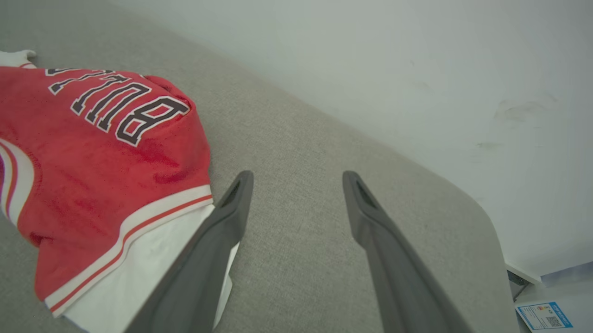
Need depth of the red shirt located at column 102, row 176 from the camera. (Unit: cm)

Estimated at 19.0 cm.

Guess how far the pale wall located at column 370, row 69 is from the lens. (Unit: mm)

514 mm, roughly.

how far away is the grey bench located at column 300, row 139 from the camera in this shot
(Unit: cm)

It's roughly 34.0 cm from the lens.

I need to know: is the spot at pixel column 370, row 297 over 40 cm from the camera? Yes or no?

No.

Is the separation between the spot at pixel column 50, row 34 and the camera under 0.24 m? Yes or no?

No.

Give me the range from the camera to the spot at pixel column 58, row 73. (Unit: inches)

I'd say 8.5 in.

